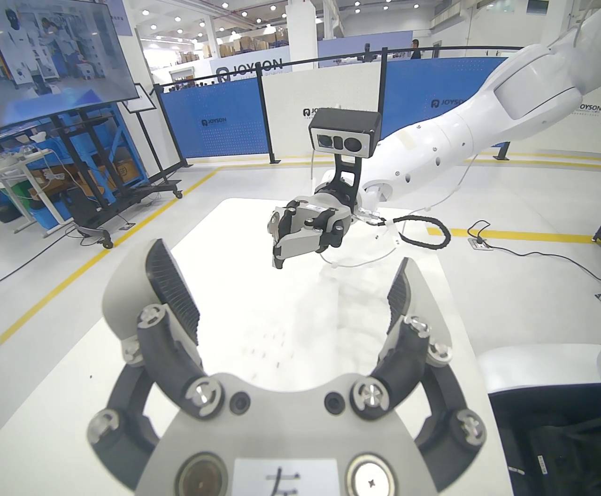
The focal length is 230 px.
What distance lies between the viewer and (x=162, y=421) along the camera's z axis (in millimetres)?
256

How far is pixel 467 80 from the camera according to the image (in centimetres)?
227.4

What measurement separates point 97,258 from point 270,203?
191.1cm

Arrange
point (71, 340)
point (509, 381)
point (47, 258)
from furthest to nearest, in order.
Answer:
point (47, 258) > point (71, 340) > point (509, 381)

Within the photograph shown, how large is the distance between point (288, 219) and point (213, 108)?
362.0 centimetres

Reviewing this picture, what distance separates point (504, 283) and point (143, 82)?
14.170 feet

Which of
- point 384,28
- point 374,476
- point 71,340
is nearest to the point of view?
point 374,476

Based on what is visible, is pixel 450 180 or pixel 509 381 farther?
pixel 450 180

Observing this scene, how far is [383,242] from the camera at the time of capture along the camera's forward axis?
50.9 cm

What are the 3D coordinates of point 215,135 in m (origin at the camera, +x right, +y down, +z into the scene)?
(-1.163, -1.695, 3.327)

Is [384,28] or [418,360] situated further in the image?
[384,28]

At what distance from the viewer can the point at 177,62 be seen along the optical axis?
3.306 m

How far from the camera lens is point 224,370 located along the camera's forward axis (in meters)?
0.303

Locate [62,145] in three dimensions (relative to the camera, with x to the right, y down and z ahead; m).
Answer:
(-2.434, -1.085, 2.180)

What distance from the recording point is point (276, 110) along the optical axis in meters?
2.939

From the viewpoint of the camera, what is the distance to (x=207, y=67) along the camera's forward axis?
3.199 metres

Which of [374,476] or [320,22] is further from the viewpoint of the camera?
[320,22]

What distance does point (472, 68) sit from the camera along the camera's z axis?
2.200m

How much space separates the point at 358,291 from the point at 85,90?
2.683 m

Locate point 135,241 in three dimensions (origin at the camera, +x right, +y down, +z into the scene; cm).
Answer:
(-139.3, -6.6, 195.2)

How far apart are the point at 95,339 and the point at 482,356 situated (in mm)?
951

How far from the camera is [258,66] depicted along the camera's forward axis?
271.3cm

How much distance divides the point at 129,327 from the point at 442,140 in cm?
42.0
